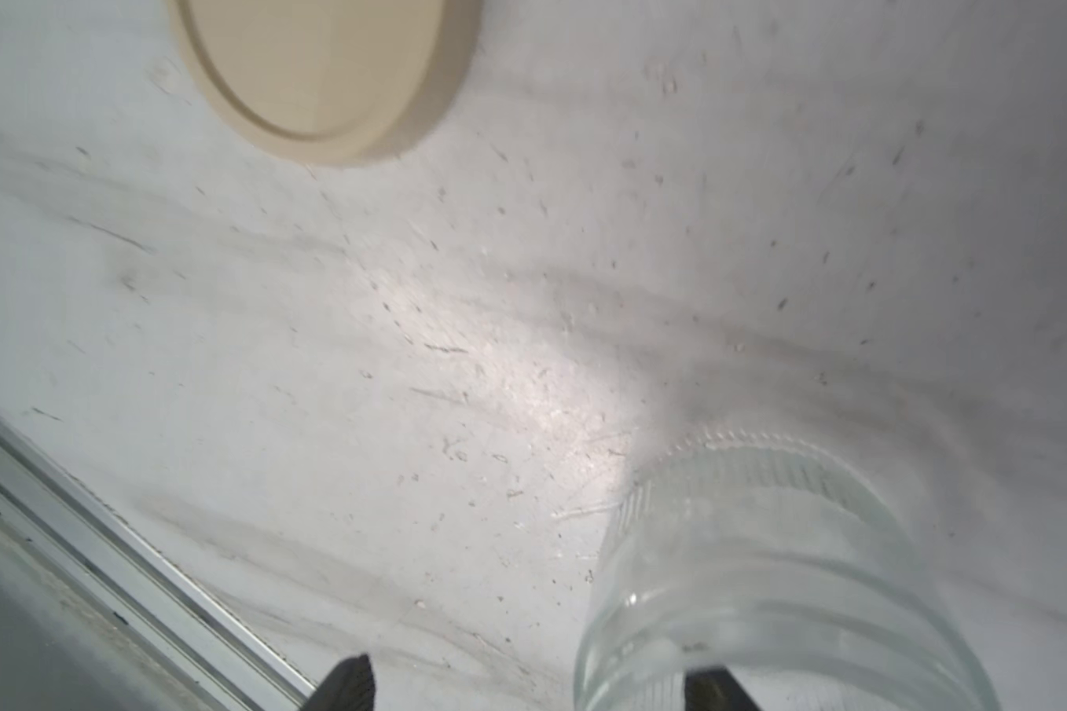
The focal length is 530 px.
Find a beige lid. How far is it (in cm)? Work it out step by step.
Position in the image: (326, 13)
Edges: (177, 40), (474, 40)
Size in the image = 474 − 177 = 297 px
Actual size ≈ 7.5 cm
Distance = focal length × actual size / size in the image = 530 × 7.5 / 297 = 13.4 cm
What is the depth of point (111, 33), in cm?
16.3
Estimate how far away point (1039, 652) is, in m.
0.139
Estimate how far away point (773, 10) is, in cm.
11.4
